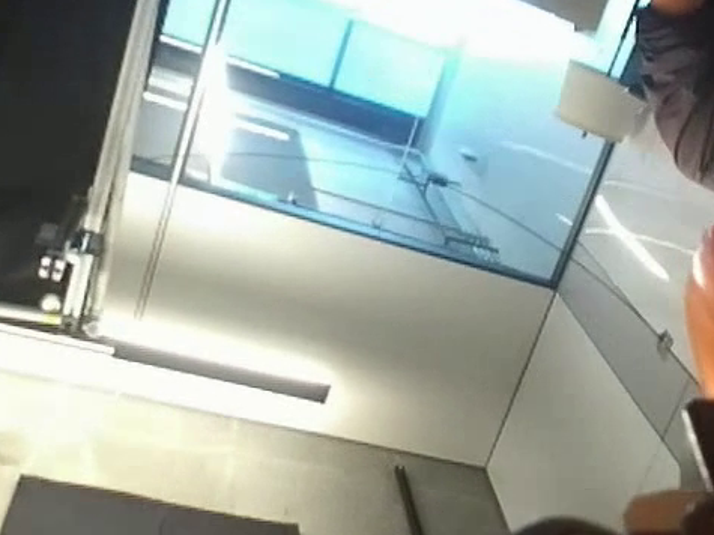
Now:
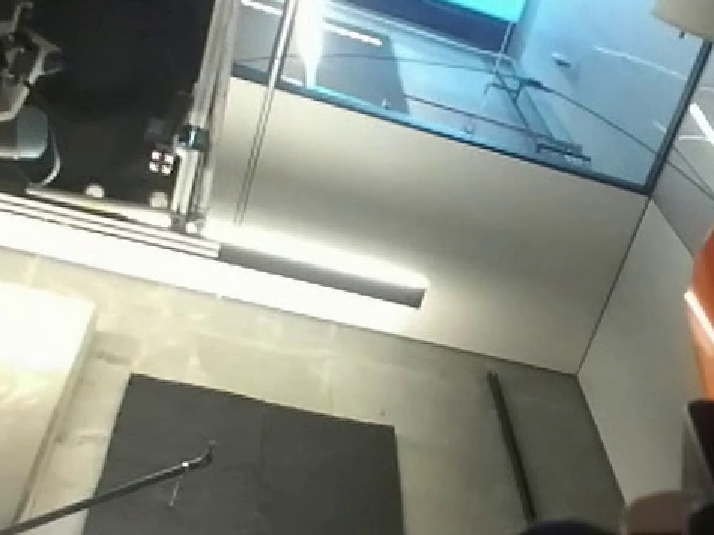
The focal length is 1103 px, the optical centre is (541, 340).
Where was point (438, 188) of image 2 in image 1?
[344, 282]
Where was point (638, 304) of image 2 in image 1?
[546, 396]
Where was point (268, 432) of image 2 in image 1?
[165, 533]
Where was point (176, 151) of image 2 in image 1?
[68, 257]
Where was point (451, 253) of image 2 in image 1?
[358, 347]
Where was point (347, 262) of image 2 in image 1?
[252, 356]
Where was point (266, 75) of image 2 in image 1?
[169, 171]
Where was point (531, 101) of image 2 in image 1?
[439, 195]
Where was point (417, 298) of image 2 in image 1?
[322, 393]
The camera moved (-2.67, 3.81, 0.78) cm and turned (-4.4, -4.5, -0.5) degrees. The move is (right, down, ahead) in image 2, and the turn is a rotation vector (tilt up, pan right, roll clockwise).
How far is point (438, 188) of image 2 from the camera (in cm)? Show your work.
Match in image 1: (344, 282)
Lens distortion: small
Corrected for the turn = (344, 282) rotated by (4.4, 4.5, 0.5) degrees = (432, 196)
Parallax in y = 196 - 188 = 8 px, too small to triangulate
Estimated depth ~ 513.9 cm
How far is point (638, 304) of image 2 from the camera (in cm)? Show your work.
Match in image 1: (546, 396)
Lens distortion: small
Corrected for the turn = (546, 396) rotated by (4.4, 4.5, 0.5) degrees = (633, 312)
Parallax in y = 312 - 304 = 8 px, too small to triangulate
Estimated depth ~ 545.2 cm
